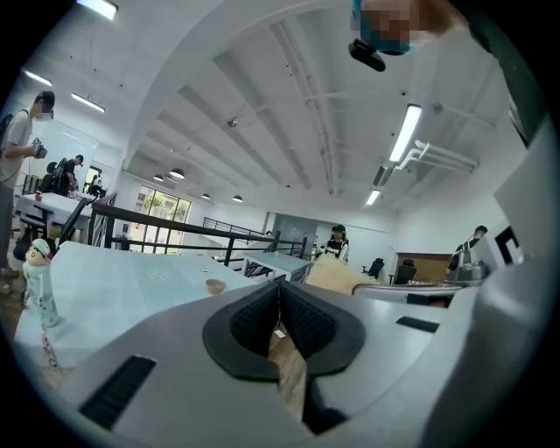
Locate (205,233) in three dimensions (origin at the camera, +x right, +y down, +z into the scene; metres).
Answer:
(-0.820, 0.163, 1.371)

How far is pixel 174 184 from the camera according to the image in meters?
5.454

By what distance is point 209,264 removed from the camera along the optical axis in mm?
1014

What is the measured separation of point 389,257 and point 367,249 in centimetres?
96.8

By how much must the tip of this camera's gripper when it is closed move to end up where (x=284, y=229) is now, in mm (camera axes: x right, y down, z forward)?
(326, 493, 6451)

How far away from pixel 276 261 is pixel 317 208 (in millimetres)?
4321

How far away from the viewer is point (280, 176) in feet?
19.322

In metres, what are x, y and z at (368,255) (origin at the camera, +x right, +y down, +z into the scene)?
(3.663, 1.506, 4.618)

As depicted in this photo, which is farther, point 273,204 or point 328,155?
point 273,204

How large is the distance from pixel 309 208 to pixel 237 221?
3807 mm

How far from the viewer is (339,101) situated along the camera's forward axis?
5.687 ft

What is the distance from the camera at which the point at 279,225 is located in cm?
670.0

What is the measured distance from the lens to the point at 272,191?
660.0 cm

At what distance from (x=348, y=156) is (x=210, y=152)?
453.4cm

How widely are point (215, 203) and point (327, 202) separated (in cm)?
604.1

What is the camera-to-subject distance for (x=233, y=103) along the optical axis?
7.785ft

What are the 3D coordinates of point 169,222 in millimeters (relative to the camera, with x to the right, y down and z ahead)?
(-986, 36, 999)

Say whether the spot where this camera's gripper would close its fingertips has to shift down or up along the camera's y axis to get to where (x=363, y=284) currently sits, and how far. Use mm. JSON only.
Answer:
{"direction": "down", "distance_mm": 20}

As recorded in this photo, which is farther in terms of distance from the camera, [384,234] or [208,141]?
[384,234]

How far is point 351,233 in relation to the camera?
5.081m

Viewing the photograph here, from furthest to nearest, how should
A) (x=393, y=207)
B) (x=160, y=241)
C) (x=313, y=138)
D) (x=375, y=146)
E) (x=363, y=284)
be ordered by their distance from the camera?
(x=160, y=241) > (x=393, y=207) > (x=313, y=138) > (x=375, y=146) > (x=363, y=284)

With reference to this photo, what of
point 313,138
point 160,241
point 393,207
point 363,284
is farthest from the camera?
point 160,241

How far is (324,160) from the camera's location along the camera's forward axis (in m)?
3.307

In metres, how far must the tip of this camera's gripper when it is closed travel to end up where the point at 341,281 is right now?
0.073

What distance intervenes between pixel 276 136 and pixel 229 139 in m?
1.661

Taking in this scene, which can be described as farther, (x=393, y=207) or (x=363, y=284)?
(x=393, y=207)

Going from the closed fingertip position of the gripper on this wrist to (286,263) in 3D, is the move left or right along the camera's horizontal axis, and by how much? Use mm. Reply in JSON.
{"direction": "right", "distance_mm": 117}
